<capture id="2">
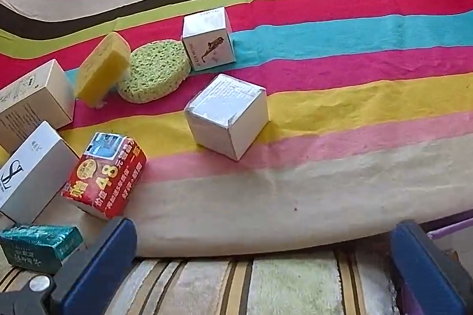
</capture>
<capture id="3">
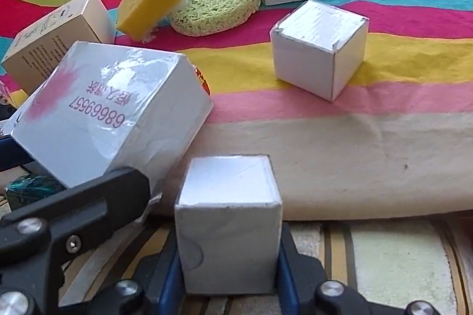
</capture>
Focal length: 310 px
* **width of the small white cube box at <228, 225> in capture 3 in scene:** 3.3 centimeters
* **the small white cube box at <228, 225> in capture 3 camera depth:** 9.1 centimeters
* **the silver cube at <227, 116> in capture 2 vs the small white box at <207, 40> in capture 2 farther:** the small white box
